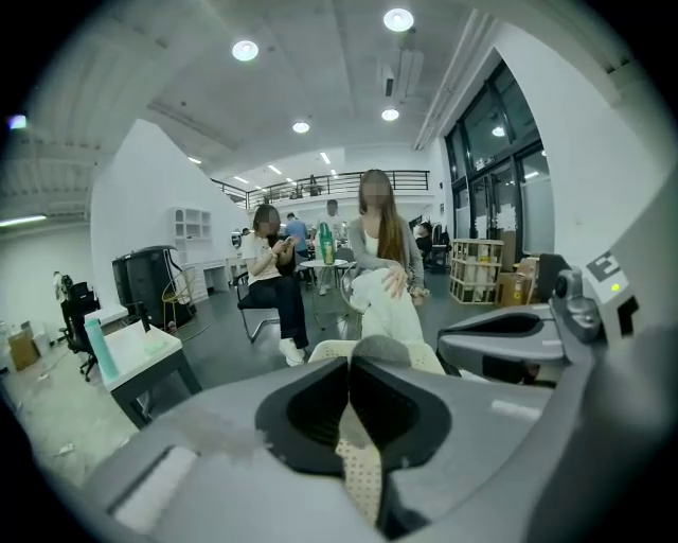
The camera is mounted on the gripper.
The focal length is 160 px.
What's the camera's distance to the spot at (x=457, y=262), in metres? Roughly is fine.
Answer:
I'd estimate 2.11 metres.
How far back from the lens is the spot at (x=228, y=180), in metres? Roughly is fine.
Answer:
Somewhere near 6.07 metres.
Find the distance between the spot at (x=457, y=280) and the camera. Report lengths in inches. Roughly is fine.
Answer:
82 inches or so.
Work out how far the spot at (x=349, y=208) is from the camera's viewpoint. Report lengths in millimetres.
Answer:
Somewhere near 5741 millimetres.
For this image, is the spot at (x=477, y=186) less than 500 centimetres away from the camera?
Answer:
yes
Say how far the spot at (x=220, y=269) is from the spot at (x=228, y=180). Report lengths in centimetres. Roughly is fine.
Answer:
It's about 607 centimetres.
